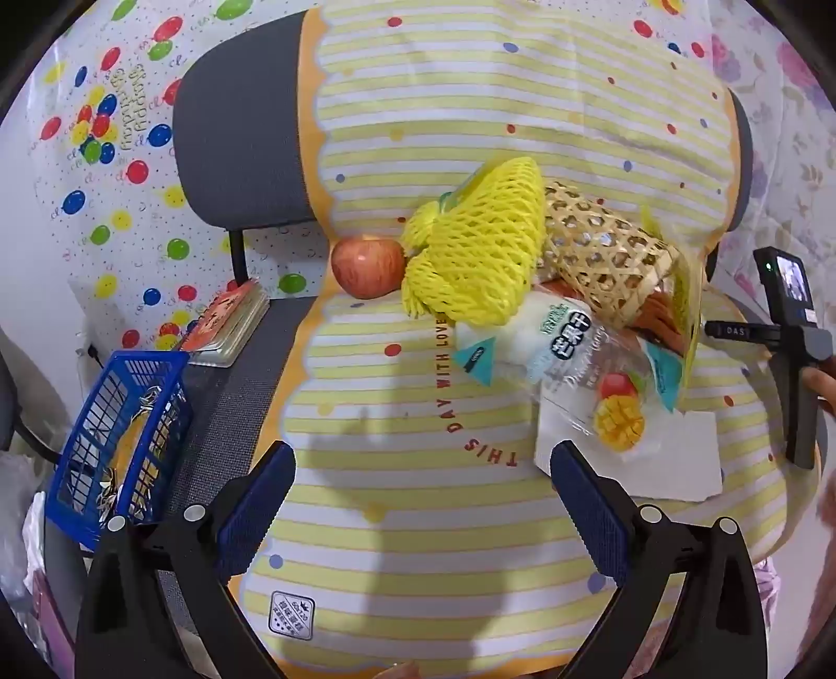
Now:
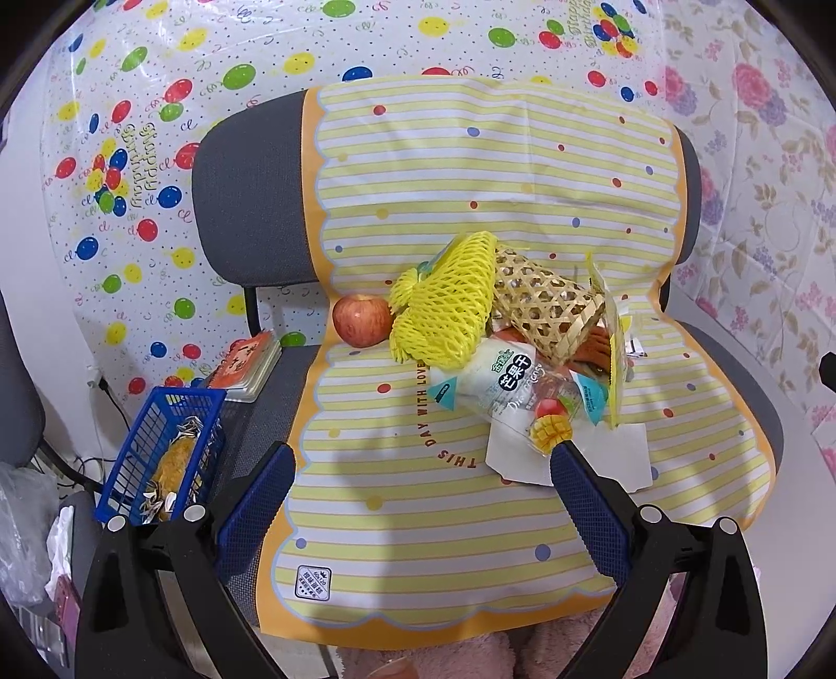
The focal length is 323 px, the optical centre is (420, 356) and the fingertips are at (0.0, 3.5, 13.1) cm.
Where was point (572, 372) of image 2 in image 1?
[639, 340]
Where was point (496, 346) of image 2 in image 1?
[543, 299]
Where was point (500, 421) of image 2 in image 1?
[553, 402]
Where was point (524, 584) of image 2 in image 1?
[564, 628]
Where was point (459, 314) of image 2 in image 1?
[501, 248]
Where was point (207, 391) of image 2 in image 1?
[172, 356]
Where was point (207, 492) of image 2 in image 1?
[166, 485]
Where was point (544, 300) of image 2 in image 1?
[606, 244]
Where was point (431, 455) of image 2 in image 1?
[455, 446]
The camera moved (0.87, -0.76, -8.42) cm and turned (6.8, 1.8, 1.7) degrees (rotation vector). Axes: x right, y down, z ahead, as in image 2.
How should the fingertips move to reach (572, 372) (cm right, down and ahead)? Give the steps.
In image 1: (639, 340)
Lens distortion: too large to triangulate
Depth by eye ≈ 28.5 cm
Right of the camera ≈ 14.6 cm
Down from the camera ≈ 1.6 cm
From the fingertips = (right, down, depth) - fingertips = (14.6, 1.6, 28.5) - (0.0, 3.5, 13.1) = (14.6, -1.9, 15.4) cm
Would the fingertips close on that exact spot? no
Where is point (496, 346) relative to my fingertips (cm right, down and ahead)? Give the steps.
In image 1: (543, 299)
Lens distortion: too large to triangulate
Depth by eye ≈ 31.0 cm
Right of the camera = (x - centre x) * depth / focal length = (496 - 420) * 31.0 / 323 = 7.3 cm
Down from the camera = (y - centre y) * depth / focal length = (346 - 356) * 31.0 / 323 = -1.0 cm
From the fingertips = (right, down, depth) - fingertips = (7.3, -1.0, 31.0) - (0.0, 3.5, 13.1) = (7.3, -4.5, 17.9) cm
Would the fingertips close on that exact spot? no
